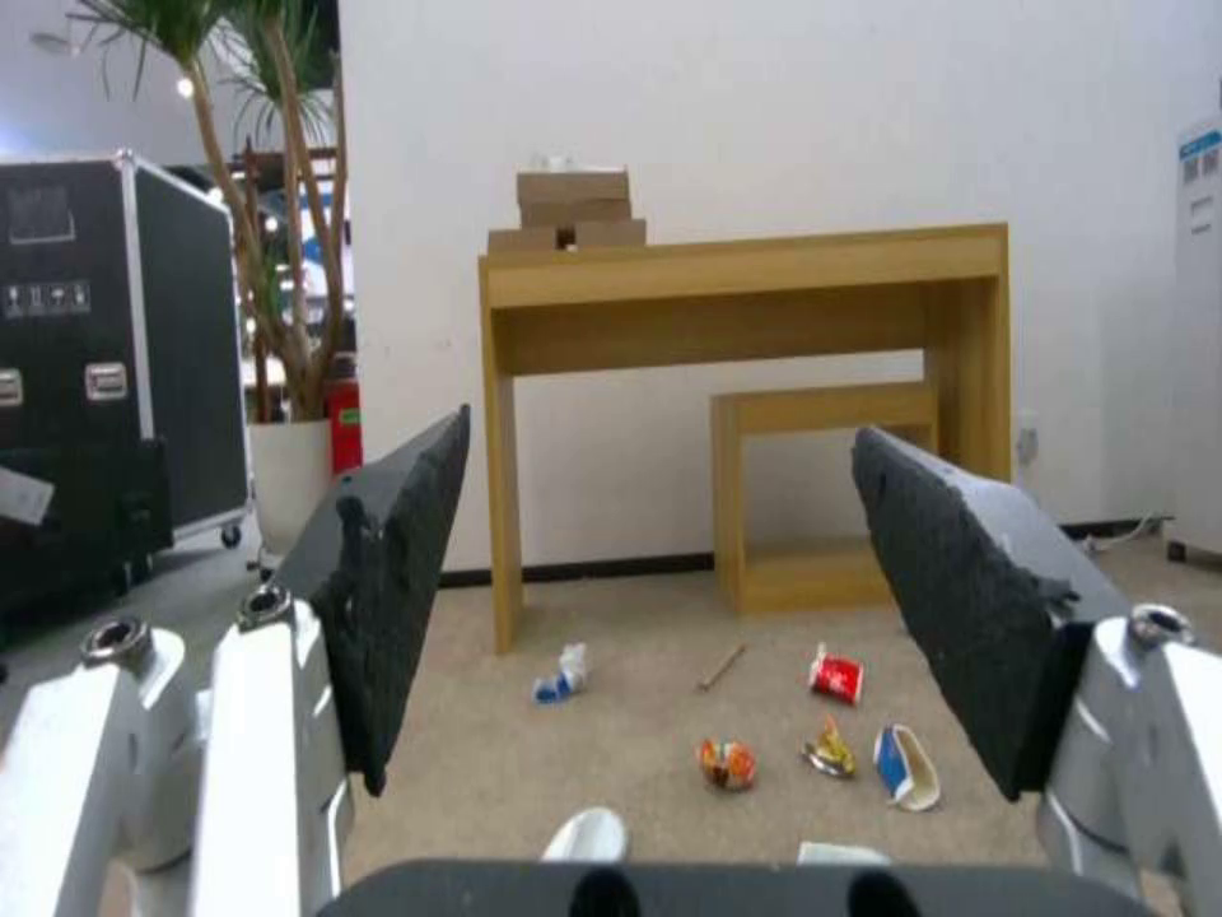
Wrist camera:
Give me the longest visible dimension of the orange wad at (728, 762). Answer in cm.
8.9 cm
